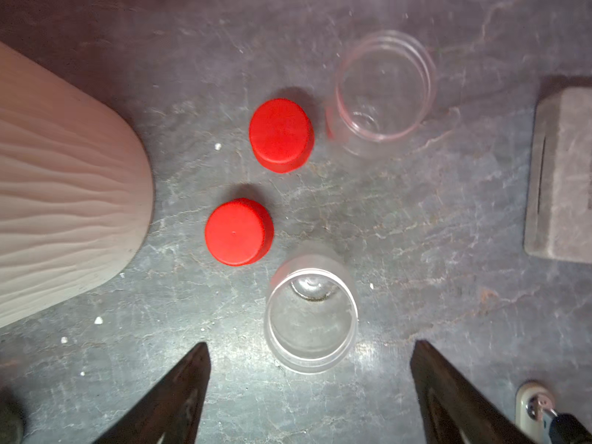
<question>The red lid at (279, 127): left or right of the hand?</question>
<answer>left</answer>
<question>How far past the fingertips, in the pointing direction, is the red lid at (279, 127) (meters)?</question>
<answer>0.207 meters</answer>
